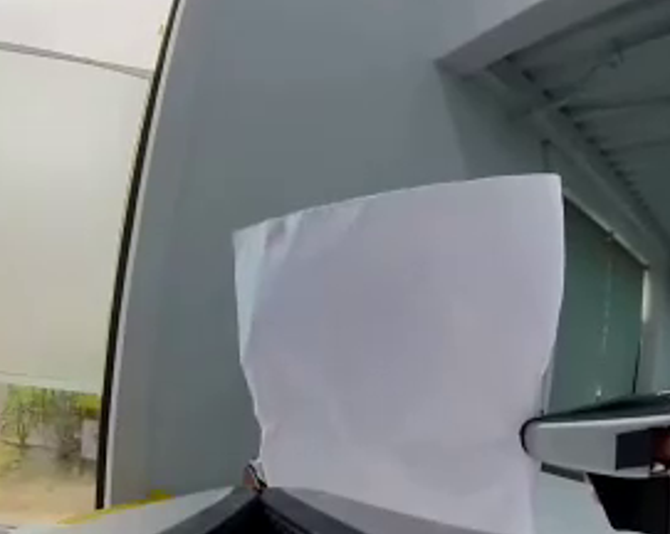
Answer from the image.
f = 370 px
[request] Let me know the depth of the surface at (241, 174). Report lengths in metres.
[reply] roughly 1.131 metres
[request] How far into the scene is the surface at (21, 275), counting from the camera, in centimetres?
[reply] roughly 93.9 centimetres
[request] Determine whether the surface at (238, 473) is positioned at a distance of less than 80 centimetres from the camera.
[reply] no
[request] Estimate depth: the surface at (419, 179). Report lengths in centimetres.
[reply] roughly 160.1 centimetres
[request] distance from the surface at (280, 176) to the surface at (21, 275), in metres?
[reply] roughly 0.926 metres
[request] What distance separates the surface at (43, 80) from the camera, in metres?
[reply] roughly 1.027 metres
